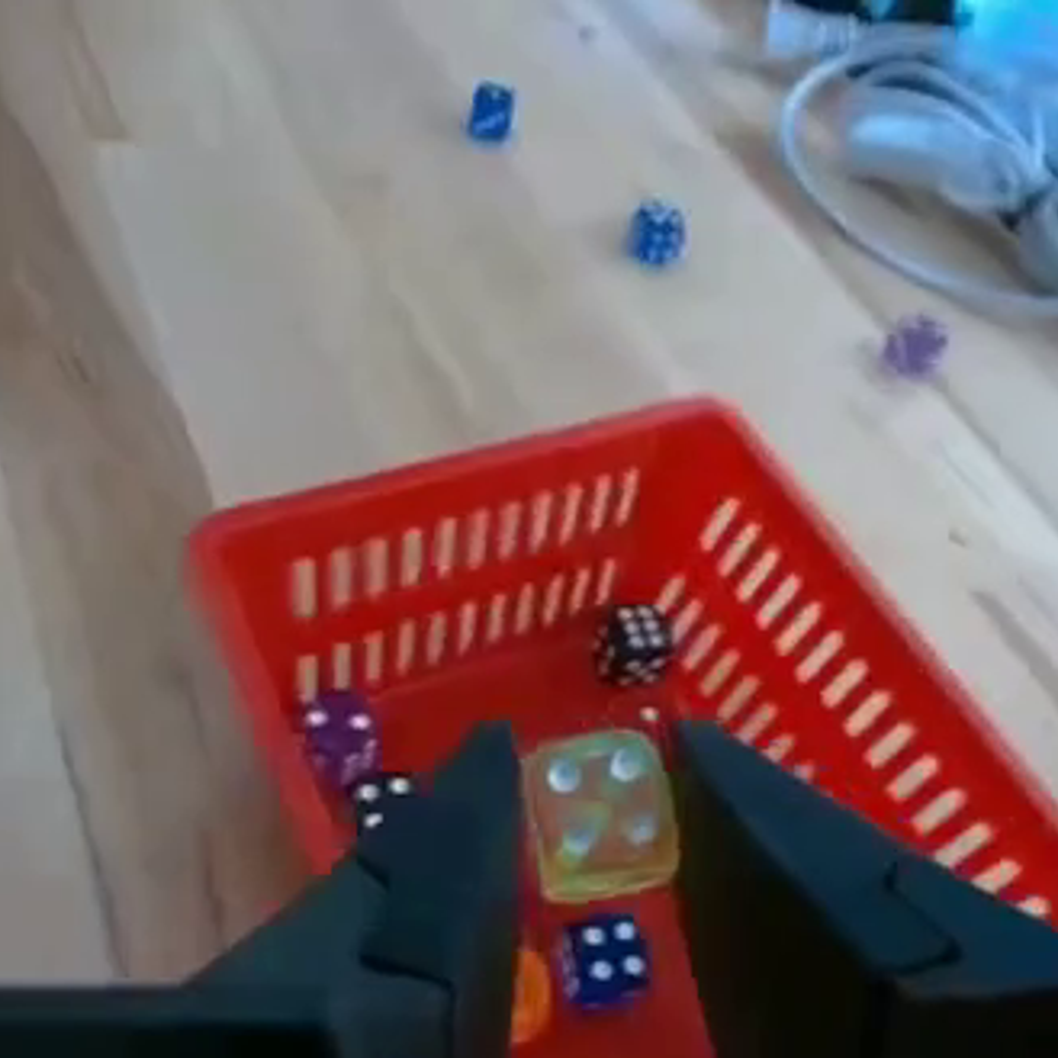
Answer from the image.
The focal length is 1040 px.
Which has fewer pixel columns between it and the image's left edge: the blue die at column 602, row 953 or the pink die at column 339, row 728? the pink die
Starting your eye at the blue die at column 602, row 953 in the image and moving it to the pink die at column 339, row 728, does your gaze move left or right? left
